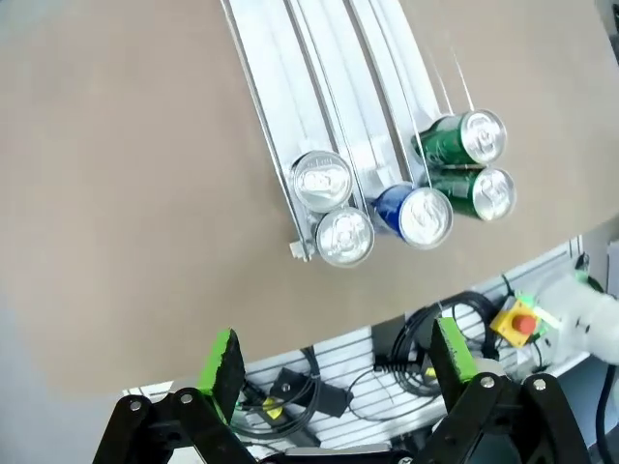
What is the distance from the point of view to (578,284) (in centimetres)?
56.6

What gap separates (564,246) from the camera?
625mm

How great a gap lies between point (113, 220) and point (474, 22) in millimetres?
570

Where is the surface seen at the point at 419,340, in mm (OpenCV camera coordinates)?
(208, 199, 617)

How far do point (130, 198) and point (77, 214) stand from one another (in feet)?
0.283

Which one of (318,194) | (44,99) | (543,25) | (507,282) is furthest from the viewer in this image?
(507,282)

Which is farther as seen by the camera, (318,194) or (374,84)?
(374,84)

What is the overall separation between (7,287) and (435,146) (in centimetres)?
64.3

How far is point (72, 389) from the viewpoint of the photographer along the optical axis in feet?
1.446

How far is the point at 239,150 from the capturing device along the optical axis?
0.407 meters

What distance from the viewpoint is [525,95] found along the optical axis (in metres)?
0.423

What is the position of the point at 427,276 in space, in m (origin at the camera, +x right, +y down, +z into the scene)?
(0.160, 0.057, 0.453)

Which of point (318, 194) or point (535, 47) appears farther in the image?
point (535, 47)

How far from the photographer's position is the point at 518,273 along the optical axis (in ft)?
2.068

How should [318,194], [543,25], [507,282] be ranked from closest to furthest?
[318,194]
[543,25]
[507,282]

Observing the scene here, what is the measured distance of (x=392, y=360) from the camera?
607 mm

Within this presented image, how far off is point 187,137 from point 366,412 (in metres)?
0.600

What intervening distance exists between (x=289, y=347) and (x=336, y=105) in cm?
31.6

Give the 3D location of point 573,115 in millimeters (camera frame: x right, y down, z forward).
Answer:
(435, -196, 434)

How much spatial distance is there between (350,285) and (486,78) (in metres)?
0.346

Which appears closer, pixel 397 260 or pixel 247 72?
pixel 247 72

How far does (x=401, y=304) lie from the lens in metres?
0.456

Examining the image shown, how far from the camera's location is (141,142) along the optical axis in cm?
39.4
